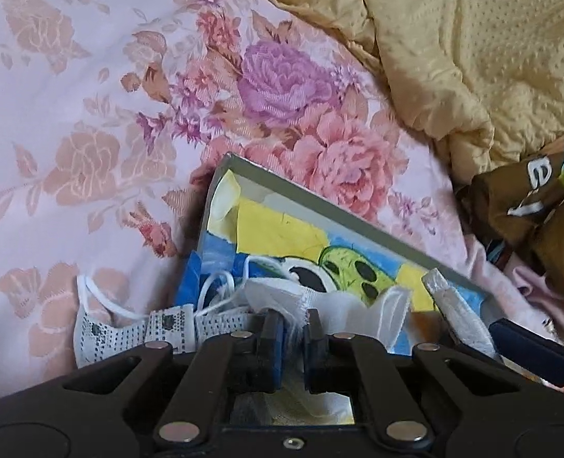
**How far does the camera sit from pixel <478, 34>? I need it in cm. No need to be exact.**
approximately 63 cm

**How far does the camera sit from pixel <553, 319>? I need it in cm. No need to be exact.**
approximately 43 cm

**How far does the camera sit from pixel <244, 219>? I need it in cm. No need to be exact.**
approximately 29 cm

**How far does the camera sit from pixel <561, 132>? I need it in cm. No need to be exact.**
approximately 54 cm

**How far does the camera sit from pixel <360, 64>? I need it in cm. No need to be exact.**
approximately 49 cm

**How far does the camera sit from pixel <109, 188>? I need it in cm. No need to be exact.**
approximately 19 cm

